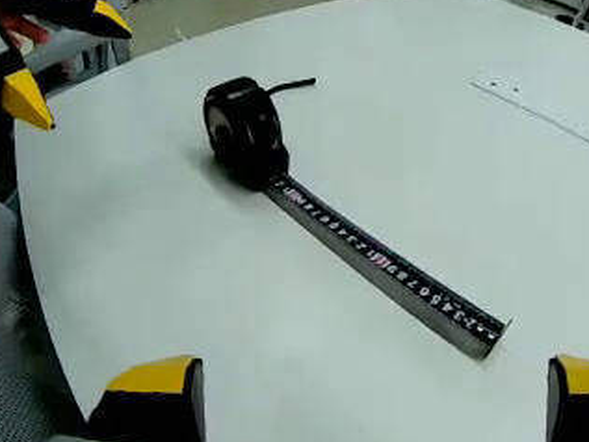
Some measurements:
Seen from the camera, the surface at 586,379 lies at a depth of 7.7 centimeters.
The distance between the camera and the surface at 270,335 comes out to 25.1 centimeters.
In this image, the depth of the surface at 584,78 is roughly 50.3 centimeters.
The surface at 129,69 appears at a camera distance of 56.5 centimeters.
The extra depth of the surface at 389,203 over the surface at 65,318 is 6.4 centimeters.
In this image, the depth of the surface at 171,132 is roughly 42.5 centimeters.
